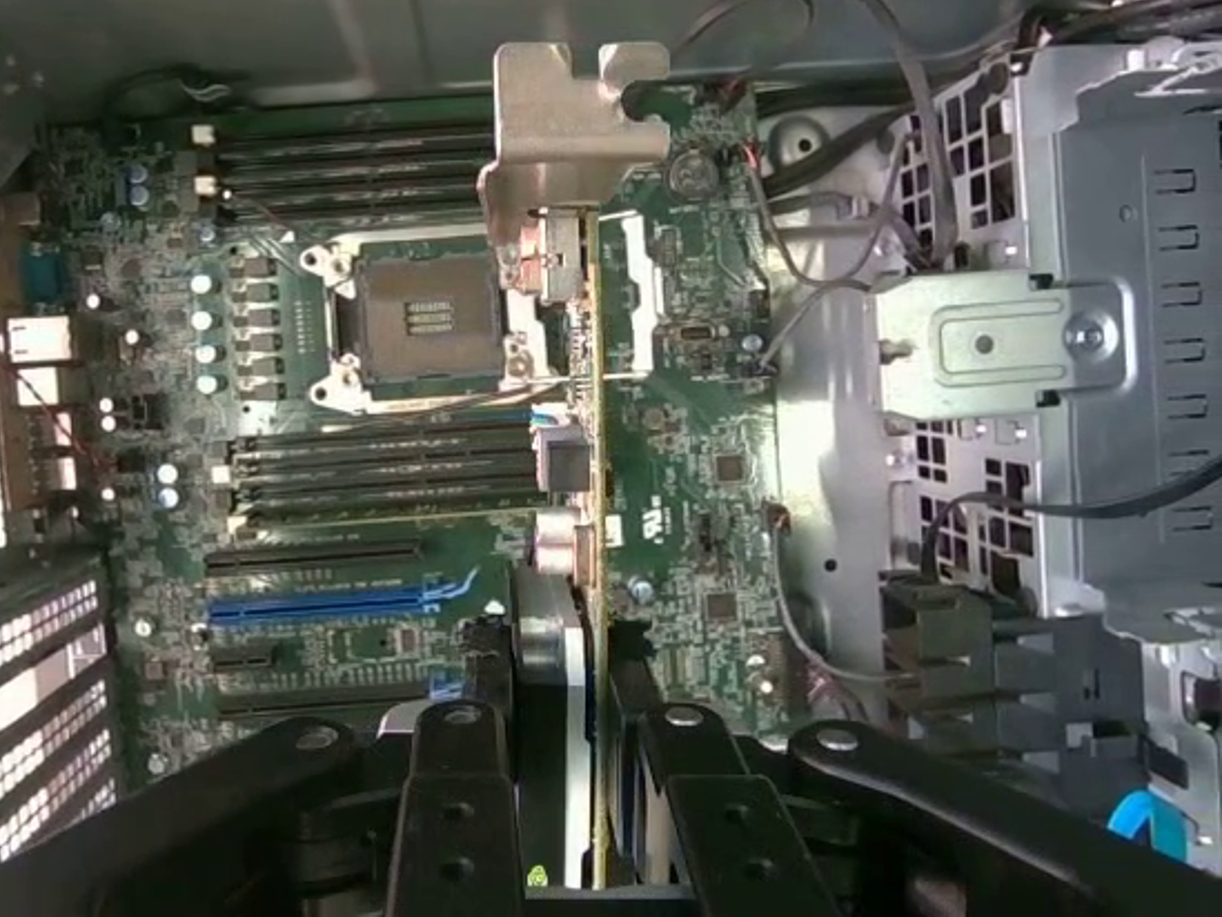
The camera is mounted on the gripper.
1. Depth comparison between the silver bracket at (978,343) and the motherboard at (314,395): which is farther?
The farther one is the motherboard.
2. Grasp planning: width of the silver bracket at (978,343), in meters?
It measures about 0.047 meters.
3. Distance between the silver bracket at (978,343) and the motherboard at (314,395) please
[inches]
My estimate is 9.8 inches.
